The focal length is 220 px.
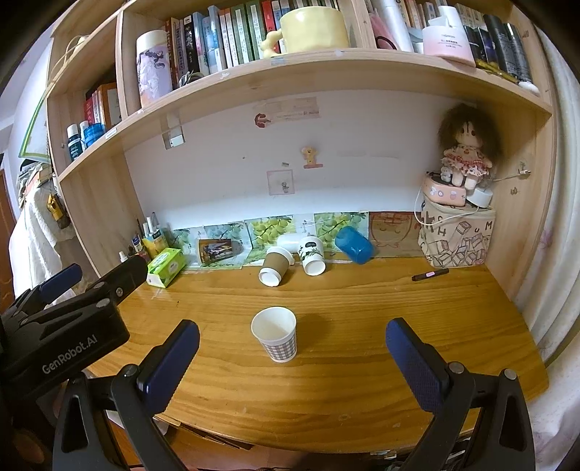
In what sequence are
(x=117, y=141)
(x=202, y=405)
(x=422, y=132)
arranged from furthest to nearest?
(x=422, y=132) → (x=117, y=141) → (x=202, y=405)

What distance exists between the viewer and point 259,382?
13.12 inches

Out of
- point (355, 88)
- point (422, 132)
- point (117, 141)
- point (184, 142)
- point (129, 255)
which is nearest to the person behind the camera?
point (117, 141)

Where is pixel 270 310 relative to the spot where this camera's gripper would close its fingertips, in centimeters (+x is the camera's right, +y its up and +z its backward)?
(-3.8, -5.5, -23.5)

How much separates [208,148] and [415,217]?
627mm

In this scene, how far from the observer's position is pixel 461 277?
1.469ft

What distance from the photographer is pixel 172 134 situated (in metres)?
0.53

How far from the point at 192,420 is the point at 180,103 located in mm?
514

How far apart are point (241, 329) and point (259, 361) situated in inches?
3.56

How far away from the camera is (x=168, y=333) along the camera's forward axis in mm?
444

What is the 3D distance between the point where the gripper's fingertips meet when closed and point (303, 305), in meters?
0.35

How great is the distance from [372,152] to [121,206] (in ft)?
2.63

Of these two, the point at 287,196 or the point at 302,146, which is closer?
the point at 302,146

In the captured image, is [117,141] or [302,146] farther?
[302,146]

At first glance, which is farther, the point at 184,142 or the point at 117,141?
the point at 184,142

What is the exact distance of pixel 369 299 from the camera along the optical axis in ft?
1.51

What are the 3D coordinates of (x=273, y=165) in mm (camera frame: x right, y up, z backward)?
(-52, 239, -563)

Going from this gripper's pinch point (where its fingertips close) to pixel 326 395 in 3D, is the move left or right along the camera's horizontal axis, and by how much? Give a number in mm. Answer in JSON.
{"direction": "right", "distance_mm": 51}

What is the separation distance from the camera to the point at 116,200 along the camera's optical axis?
56.6 cm

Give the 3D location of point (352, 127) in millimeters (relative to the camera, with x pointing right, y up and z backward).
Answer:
(147, 317, -475)

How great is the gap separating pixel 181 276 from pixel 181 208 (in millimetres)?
228

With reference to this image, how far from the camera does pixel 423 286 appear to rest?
0.46m

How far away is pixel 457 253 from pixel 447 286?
9.7 cm

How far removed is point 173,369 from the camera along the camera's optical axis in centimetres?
7.8

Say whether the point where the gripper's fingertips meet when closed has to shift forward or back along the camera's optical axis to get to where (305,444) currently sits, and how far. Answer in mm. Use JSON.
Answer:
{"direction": "forward", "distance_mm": 103}

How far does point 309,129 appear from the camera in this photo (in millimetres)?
495

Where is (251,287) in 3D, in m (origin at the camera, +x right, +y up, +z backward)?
(-0.106, -0.081, -0.551)
